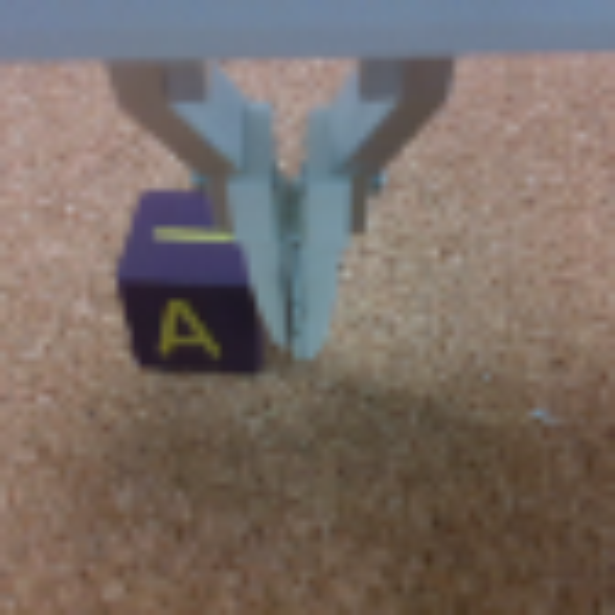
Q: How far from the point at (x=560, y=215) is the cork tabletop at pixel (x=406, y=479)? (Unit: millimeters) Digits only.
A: 114
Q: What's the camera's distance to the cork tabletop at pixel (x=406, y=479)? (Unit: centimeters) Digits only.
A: 19.0
